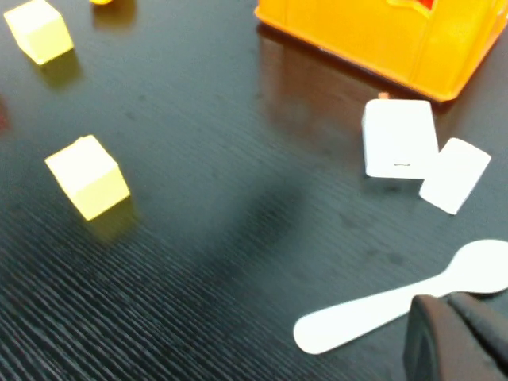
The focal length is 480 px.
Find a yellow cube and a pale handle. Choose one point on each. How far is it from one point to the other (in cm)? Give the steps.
Yellow cube: at (87, 174), depth ≈ 32.3 cm
Pale handle: at (327, 329), depth ≈ 29.6 cm
Offset in the image plane ≈ 18.3 cm
Depth offset = 32.3 − 29.6 = 2.7 cm
Straight-line distance = √(offset in the image plane² + depth offset²) = √(18.3² + 2.7²) = 18.5 cm
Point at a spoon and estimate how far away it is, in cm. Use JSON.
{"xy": [477, 270], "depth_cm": 31.5}
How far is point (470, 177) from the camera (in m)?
0.323
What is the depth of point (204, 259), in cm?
32.7
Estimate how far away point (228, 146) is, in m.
0.381
